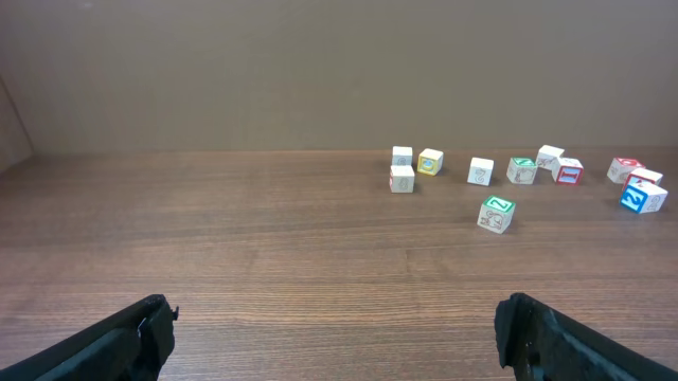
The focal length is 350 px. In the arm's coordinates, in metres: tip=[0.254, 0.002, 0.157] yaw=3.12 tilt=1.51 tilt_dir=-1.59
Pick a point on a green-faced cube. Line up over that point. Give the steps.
Green-faced cube: at (498, 207)
Spot straight below the gripper: below the image
Offset right in the image: about 0.182 m
Offset up in the image: about 0.269 m
Image right, in the arm's axes = (cos(yaw), sin(yaw)) = (cos(3.12), sin(3.12)) = (-1.000, 0.022)
Image up, in the arm's axes = (-sin(yaw), cos(yaw)) = (-0.022, -1.000)
Move = offset right * image right + offset up * image up = 0.182 * (-1.000, 0.022) + 0.269 * (-0.022, -1.000) = (-0.188, -0.265) m
Goal = tip + move = (0.254, 0.002) + (-0.188, -0.265) = (0.066, -0.263) m
Distance to move = sqrt((-0.188)^2 + (-0.265)^2) = 0.325 m
Lined up to begin with (within 0.02 m)? 0.325 >= 0.02, so no
